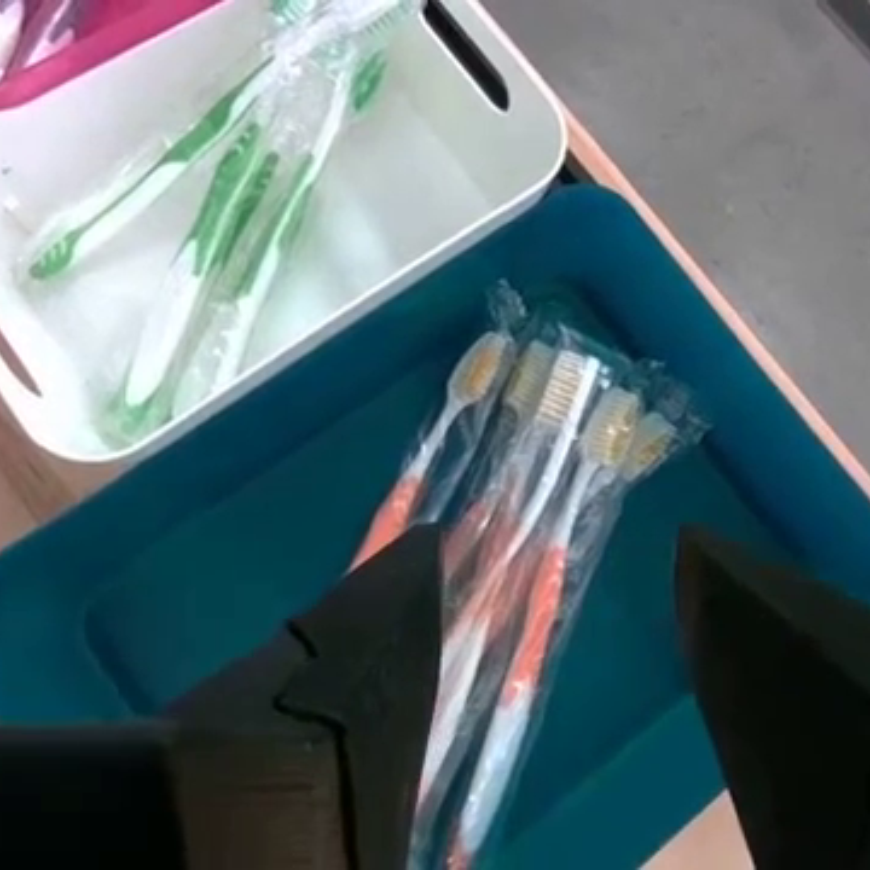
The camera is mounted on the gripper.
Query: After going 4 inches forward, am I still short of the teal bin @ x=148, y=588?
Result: Yes.
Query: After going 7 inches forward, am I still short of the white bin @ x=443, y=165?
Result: Yes.
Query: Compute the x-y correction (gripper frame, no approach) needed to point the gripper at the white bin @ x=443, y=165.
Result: 1.4 inches left, then 1.7 inches up.
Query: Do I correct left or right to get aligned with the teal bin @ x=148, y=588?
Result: Left.
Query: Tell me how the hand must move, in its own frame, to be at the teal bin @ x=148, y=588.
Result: 5.6 inches left, then 3.9 inches down, then 6.1 inches forward.
